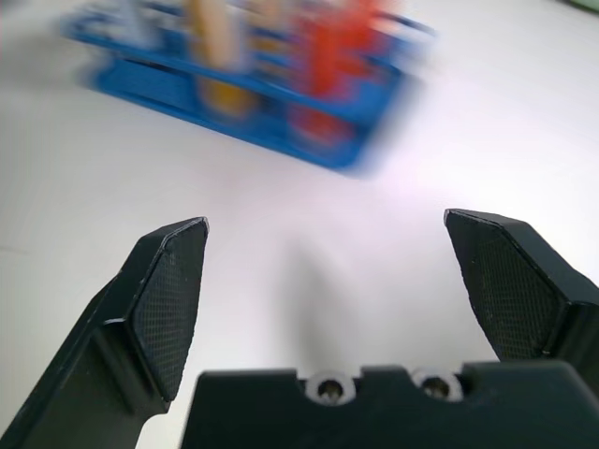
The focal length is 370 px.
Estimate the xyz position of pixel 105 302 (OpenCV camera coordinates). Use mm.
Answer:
(-33, 14, 64)

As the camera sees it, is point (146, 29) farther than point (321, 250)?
Yes

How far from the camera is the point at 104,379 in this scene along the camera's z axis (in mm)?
60

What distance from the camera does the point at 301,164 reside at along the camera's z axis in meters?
0.23

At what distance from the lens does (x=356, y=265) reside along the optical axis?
188mm

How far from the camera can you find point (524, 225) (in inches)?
3.12

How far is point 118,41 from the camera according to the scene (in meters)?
0.24

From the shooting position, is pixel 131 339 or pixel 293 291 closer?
pixel 131 339

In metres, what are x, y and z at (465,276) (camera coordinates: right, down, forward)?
(0.045, 0.014, 0.097)

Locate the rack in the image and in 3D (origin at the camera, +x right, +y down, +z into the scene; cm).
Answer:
[234,84], at (-3.7, -8.5, 22.3)

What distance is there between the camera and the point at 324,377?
57 millimetres

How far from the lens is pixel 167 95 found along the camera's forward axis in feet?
0.82

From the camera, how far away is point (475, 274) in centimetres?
9.1

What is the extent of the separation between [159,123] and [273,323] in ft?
0.56

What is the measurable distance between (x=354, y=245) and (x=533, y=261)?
12.7cm

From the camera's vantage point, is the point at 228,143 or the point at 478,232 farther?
the point at 228,143

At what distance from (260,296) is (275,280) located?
0.037 ft

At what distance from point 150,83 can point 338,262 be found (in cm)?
17.6
